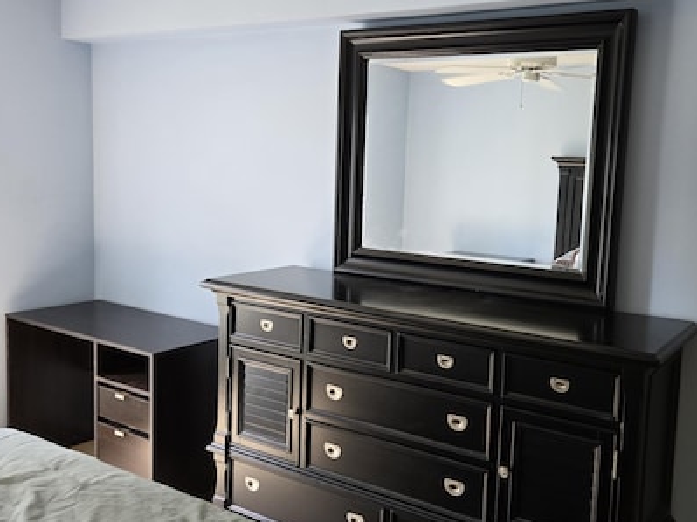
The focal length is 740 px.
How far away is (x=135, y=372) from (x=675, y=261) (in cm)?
237

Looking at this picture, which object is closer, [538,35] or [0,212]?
[538,35]

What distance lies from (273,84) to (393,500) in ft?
5.93

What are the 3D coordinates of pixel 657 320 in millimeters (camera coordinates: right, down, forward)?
(968, 186, 2265)

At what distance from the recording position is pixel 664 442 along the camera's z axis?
2.22 meters

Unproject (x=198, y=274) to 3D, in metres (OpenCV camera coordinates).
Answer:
(-0.71, 0.07, 3.61)

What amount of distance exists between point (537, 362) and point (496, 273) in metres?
0.55

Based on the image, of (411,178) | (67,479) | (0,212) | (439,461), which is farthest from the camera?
(0,212)

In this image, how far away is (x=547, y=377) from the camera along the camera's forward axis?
2.08 meters

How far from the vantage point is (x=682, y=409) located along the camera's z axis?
2.27m

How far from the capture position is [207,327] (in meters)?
3.53

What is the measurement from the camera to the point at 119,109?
153 inches

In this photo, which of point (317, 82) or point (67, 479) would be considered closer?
point (67, 479)

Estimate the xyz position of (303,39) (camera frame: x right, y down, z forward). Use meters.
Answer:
(-0.19, -0.93, 3.12)

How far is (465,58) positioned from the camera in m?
2.62

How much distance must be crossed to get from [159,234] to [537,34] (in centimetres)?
215

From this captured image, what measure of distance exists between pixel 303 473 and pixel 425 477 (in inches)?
19.8

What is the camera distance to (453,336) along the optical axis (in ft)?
7.29

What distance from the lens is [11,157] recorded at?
3688 millimetres

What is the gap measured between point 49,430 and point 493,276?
253 centimetres

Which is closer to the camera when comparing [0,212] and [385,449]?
[385,449]

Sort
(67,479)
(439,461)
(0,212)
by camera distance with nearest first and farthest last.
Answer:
(67,479)
(439,461)
(0,212)

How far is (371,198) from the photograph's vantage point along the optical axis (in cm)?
294
